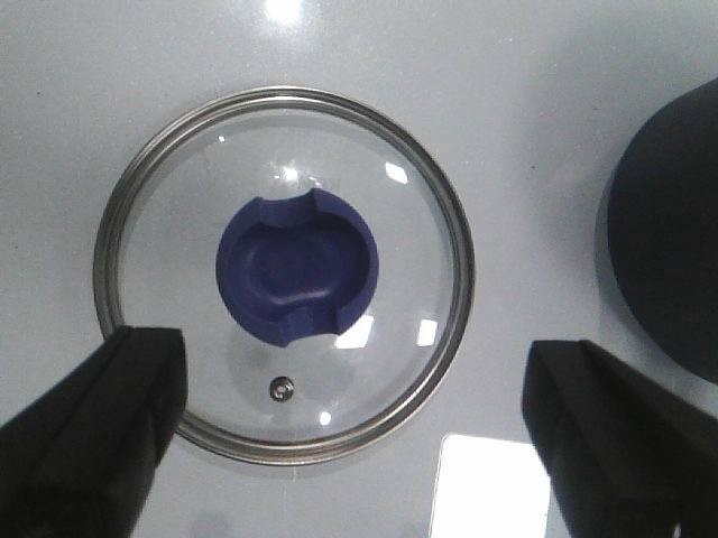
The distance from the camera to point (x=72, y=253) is 25 centimetres.
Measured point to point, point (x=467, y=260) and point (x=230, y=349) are 12 centimetres apart.
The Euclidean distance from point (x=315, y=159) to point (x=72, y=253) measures 12 centimetres.
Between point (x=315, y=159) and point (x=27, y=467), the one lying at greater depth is point (x=315, y=159).
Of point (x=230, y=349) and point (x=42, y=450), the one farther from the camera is point (x=230, y=349).
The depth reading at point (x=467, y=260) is 27 centimetres.
